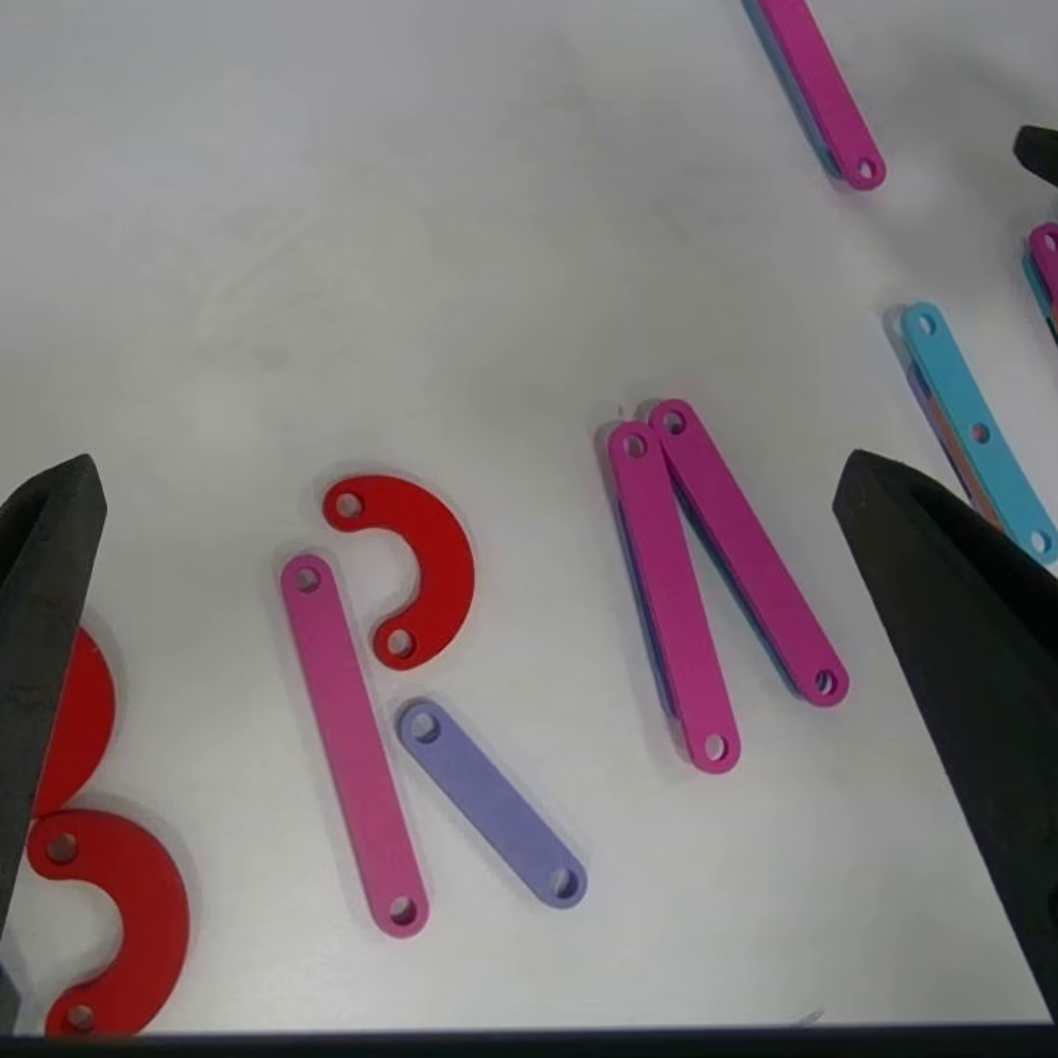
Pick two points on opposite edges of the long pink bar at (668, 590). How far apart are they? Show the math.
True size ~ 12.9 cm
Opposite edges: (625, 423), (716, 771)
Size in the image = sqrt((716 - 625)**2 + (771 - 423)**2) = 360 px
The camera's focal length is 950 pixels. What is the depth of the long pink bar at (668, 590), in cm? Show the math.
Distance from the camera = focal length * true size / size in the image = 950 * 12.9 / 360 = 34.0 cm
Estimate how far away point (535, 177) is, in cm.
37.6
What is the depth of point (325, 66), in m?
0.364
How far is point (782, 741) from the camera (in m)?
0.355
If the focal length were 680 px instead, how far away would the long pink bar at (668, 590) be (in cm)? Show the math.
Distance from the camera = focal length * true size / size in the image = 680 * 12.9 / 360 = 24.4 cm
